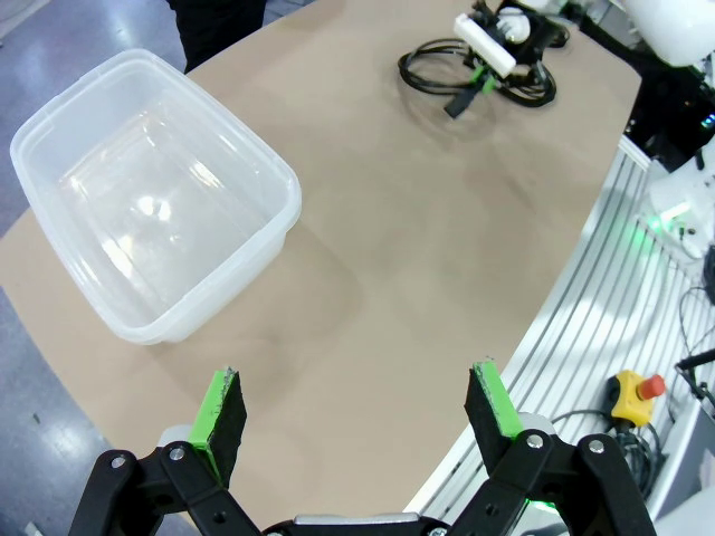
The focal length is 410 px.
Input: As seen in the photo, which lies farther from the camera: the spot at <168, 176> or the spot at <167, 55>?
Options: the spot at <167, 55> | the spot at <168, 176>
Output: the spot at <167, 55>
Input: As seen in the photo, which lies farther from the camera: the spot at <261, 217> or the spot at <660, 456>?
Options: the spot at <660, 456> | the spot at <261, 217>
Output: the spot at <660, 456>
Input: As seen in the photo, which lies farther from the camera: the spot at <358, 38> or the spot at <67, 143>?
Options: the spot at <358, 38> | the spot at <67, 143>
Output: the spot at <358, 38>
